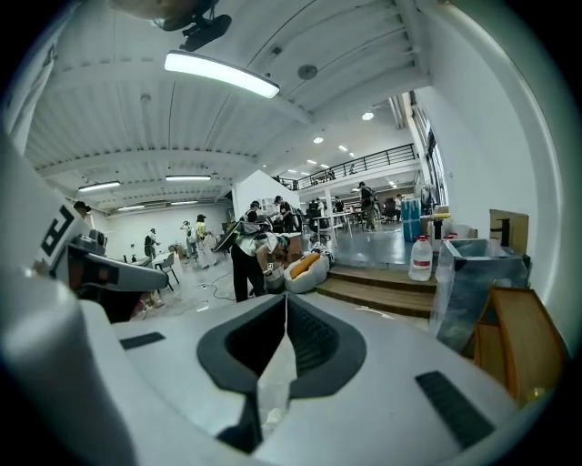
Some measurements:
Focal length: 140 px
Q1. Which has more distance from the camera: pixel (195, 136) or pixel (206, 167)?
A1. Pixel (206, 167).

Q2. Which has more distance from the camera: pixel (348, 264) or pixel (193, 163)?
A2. Pixel (193, 163).

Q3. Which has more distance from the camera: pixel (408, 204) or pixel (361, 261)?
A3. Pixel (408, 204).

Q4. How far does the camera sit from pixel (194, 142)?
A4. 2.10 m.

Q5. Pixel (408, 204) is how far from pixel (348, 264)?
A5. 1.83 m.

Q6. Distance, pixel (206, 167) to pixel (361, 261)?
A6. 4.32 m.

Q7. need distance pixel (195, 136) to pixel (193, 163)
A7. 1.19 m.

